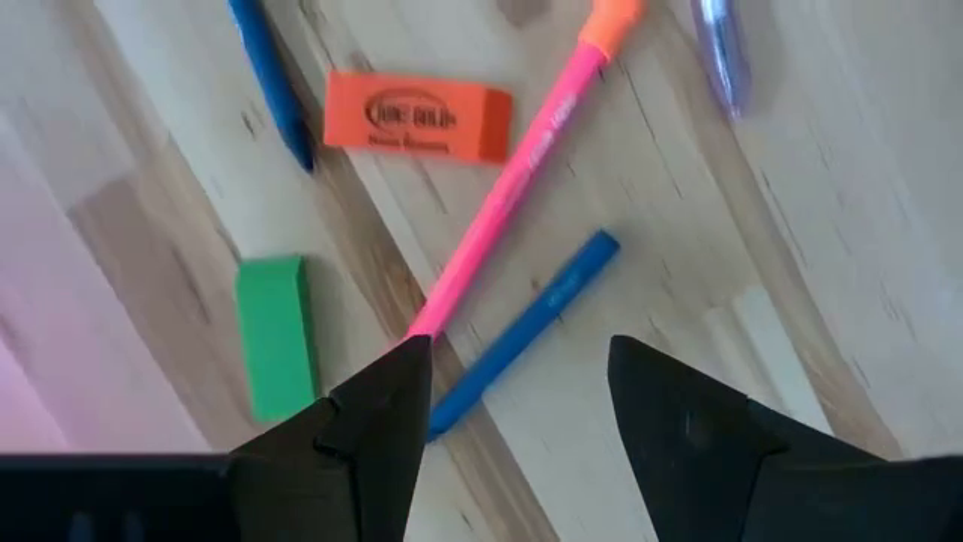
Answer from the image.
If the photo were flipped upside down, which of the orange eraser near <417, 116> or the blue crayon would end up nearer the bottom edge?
The orange eraser.
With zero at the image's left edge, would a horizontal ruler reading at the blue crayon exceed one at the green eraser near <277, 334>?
Yes.
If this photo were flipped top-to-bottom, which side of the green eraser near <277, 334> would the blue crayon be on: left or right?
Right.
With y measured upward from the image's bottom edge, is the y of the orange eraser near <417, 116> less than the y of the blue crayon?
No.
